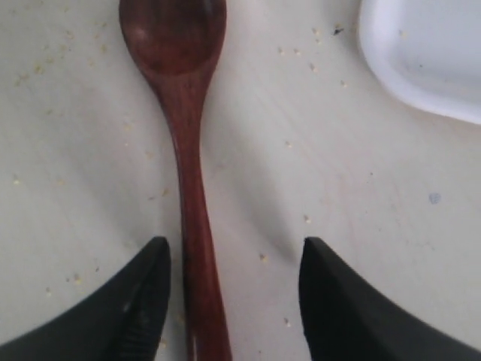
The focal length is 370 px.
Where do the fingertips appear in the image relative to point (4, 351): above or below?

Above

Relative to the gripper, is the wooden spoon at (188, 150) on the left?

Yes

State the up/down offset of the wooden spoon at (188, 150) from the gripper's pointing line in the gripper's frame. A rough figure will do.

Up by 3 cm

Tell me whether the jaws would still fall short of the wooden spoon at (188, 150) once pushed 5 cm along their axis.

No

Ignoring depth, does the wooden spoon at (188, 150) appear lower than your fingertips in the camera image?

No

